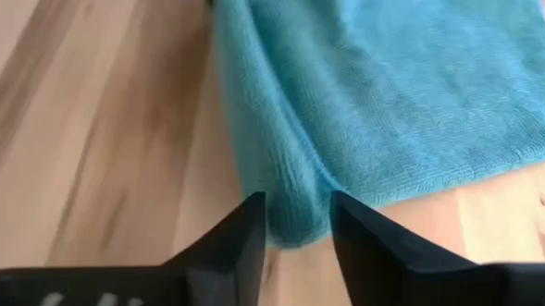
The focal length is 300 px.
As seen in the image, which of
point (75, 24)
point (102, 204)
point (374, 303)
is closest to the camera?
point (374, 303)

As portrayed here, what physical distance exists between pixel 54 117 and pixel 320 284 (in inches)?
5.32

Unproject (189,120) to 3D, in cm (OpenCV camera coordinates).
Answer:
(-3.9, -1.5, 14.1)

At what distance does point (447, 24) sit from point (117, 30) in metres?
0.194

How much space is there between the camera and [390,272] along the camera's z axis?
0.063 meters

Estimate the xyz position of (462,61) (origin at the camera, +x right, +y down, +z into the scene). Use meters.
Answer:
(0.114, -0.055, 0.179)

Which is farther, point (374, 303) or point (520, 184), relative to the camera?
point (520, 184)

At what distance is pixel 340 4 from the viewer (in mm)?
164

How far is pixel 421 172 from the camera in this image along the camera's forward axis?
0.138 meters

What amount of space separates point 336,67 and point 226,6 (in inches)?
2.44

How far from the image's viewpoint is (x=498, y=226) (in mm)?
148

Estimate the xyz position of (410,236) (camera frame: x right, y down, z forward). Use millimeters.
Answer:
(33, 20, 71)

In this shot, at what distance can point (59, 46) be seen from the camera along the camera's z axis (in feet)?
0.473

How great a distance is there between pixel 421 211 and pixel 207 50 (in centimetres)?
13.5

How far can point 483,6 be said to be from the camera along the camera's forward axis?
0.649 ft

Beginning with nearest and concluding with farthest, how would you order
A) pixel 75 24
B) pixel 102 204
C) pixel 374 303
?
pixel 374 303, pixel 102 204, pixel 75 24

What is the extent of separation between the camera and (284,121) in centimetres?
12.4

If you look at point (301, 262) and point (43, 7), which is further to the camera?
point (43, 7)

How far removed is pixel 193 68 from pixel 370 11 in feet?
0.356

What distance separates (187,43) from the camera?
158 mm

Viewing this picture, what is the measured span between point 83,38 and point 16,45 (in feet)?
0.095

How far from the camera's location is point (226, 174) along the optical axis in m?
0.134
